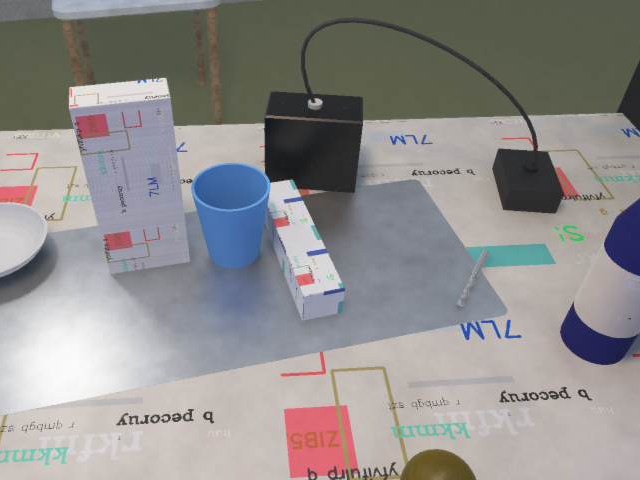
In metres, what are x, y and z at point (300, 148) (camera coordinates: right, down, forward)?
(-0.023, -0.107, 0.715)

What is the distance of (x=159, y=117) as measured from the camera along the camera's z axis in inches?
20.78

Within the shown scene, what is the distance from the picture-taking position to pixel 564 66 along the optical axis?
7.951 ft

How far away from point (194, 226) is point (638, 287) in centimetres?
44.4

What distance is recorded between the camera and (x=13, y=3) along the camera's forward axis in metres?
2.475

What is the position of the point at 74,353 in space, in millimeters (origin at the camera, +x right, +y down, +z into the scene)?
(-229, 106, 557)

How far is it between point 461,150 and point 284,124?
272 mm

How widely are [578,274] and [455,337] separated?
0.568ft

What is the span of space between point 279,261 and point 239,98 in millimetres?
1579

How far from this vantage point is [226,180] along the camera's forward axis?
2.122 feet

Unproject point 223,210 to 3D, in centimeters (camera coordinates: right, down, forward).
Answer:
(-9.3, -2.8, 58.2)

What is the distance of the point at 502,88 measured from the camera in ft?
2.227

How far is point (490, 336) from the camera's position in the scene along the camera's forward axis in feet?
1.984

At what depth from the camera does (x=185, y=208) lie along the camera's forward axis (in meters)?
0.719

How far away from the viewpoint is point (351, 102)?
2.359ft

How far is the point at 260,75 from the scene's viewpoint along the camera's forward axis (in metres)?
2.261

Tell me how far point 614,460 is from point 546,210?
0.314 m
